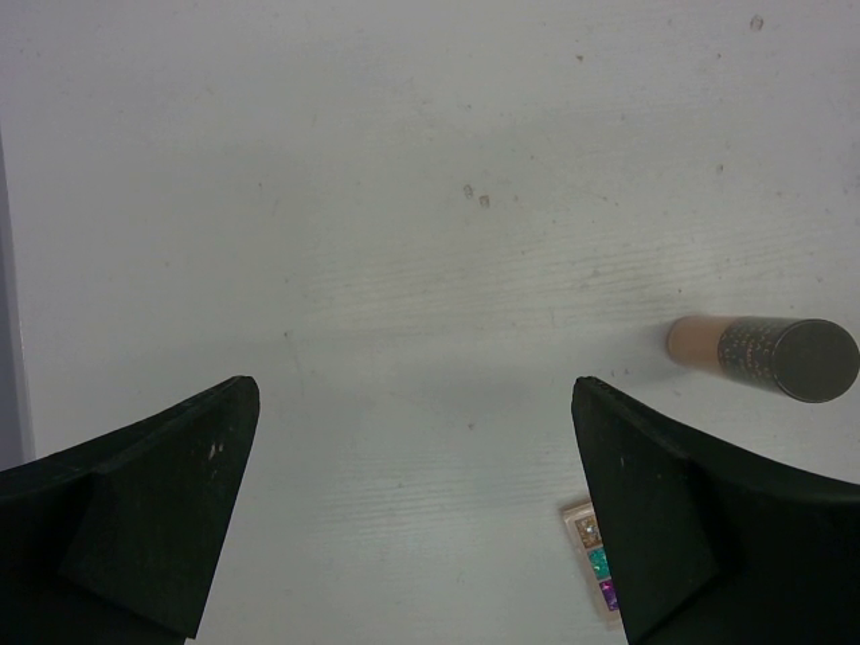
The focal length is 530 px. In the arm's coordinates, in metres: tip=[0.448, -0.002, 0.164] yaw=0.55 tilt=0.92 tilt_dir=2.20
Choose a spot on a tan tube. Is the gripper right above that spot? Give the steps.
Tan tube: at (766, 358)
Going straight down, the gripper lands at: (453, 365)
Error right in the picture ~ 0.120 m
Error up in the picture ~ 0.007 m
Picture right, in the arm's axes = (cos(yaw), sin(yaw)) = (cos(0.55), sin(0.55)) = (0.853, 0.523)
Picture up, in the arm's axes = (-sin(yaw), cos(yaw)) = (-0.523, 0.853)
Move = error right * picture right + error up * picture up = 0.120 * (0.853, 0.523) + 0.007 * (-0.523, 0.853) = (0.099, 0.069) m
New position = tip + move = (0.448, -0.002) + (0.099, 0.069) = (0.547, 0.067) m
Length of the move = sqrt(0.099**2 + 0.069**2) = 0.121 m
Lined up (within 0.02 m)? 0.121 >= 0.02, so no
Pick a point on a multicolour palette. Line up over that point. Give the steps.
Multicolour palette: at (591, 551)
Going straight down, the gripper lands at: (453, 365)
Error right in the picture ~ 0.080 m
Error up in the picture ~ -0.107 m
Picture right, in the arm's axes = (cos(yaw), sin(yaw)) = (cos(0.55), sin(0.55)) = (0.853, 0.523)
Picture up, in the arm's axes = (-sin(yaw), cos(yaw)) = (-0.523, 0.853)
Move = error right * picture right + error up * picture up = 0.080 * (0.853, 0.523) + (-0.107) * (-0.523, 0.853) = (0.124, -0.049) m
New position = tip + move = (0.448, -0.002) + (0.124, -0.049) = (0.572, -0.051) m
Length of the move = sqrt(0.124**2 + (-0.049)**2) = 0.133 m
Lined up already (within 0.02 m)? 0.133 >= 0.02, so no
